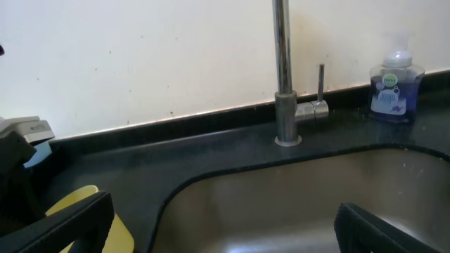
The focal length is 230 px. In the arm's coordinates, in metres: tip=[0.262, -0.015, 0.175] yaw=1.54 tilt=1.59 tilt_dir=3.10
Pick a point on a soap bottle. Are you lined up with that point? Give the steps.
Soap bottle: pixel (396, 88)
Going straight down, the gripper lands: below the picture
Error right in the picture ≈ 0.278 m
Error up in the picture ≈ 0.315 m
Picture right, in the arm's axes = (cos(yaw), sin(yaw)) = (cos(1.54), sin(1.54)) = (0.031, 1.000)
Picture up, in the arm's axes = (-sin(yaw), cos(yaw)) = (-1.000, 0.031)
Move = error right × picture right + error up × picture up = 0.278 × (0.031, 1.000) + 0.315 × (-1.000, 0.031) = (-0.306, 0.288) m
Goal = tip + move = (0.262, -0.015) + (-0.306, 0.288) = (-0.044, 0.273) m
Length of the move = √((-0.306)² + 0.288²) = 0.420 m
Lined up (within 0.02 m)? 0.420 ≥ 0.02, so no
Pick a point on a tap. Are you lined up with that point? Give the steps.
Tap: pixel (282, 70)
Going straight down, the gripper lands: below the picture
Error right in the picture ≈ 0.086 m
Error up in the picture ≈ 0.306 m
Picture right, in the arm's axes = (cos(yaw), sin(yaw)) = (cos(1.54), sin(1.54)) = (0.031, 1.000)
Picture up, in the arm's axes = (-sin(yaw), cos(yaw)) = (-1.000, 0.031)
Move = error right × picture right + error up × picture up = 0.086 × (0.031, 1.000) + 0.306 × (-1.000, 0.031) = (-0.303, 0.095) m
Goal = tip + move = (0.262, -0.015) + (-0.303, 0.095) = (-0.041, 0.080) m
Length of the move = √((-0.303)² + 0.095²) = 0.318 m
Lined up (within 0.02 m)? 0.318 ≥ 0.02, so no
